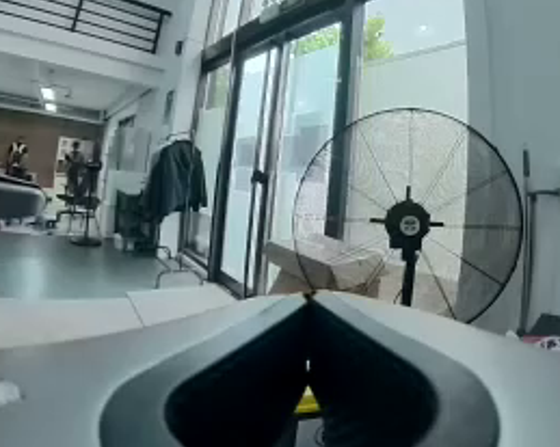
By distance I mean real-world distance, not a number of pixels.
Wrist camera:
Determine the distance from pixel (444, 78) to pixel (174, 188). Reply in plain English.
Straight line: 2.65 meters.
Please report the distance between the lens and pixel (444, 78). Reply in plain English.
Close to 1.51 meters.
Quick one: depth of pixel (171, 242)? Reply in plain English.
I'd estimate 4.14 meters.
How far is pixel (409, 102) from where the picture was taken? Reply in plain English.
Pixel (409, 102) sits about 1.70 meters away.
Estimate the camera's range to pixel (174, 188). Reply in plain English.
Maybe 3.23 meters.
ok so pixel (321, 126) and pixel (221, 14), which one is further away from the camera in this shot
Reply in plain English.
Pixel (221, 14), it's more distant.
